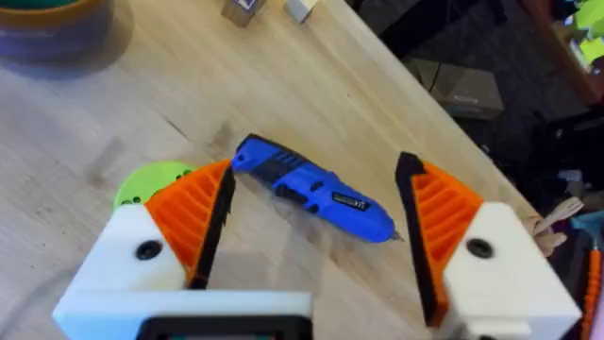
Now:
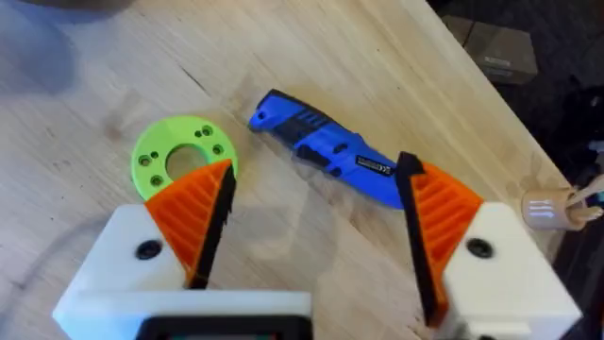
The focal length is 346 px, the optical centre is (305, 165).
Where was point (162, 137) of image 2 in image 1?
[145, 182]
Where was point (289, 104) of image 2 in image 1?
[267, 146]
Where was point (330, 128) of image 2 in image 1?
[307, 168]
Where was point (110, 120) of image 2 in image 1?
[94, 167]
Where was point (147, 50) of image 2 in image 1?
[131, 102]
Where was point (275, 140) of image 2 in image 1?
[254, 181]
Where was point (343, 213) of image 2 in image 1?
[322, 250]
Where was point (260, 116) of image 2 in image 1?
[240, 158]
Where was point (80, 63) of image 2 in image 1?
[66, 116]
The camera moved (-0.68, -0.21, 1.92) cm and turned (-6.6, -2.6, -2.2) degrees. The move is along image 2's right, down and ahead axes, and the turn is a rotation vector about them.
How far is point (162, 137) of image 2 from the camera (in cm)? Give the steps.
Same point in image 1: (145, 182)
Lens distortion: small
Without the rotation = (145, 182) rotated by (6.6, 2.6, 2.2) degrees = (164, 136)
Shift in x = 164 - 162 = 2 px, too small to triangulate
Depth ≈ 29.2 cm
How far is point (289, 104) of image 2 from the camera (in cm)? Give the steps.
Same point in image 1: (267, 146)
Lens distortion: small
Without the rotation = (267, 146) rotated by (6.6, 2.6, 2.2) degrees = (284, 105)
Shift in x = 284 - 289 = -5 px, too small to triangulate
Depth ≈ 33.0 cm
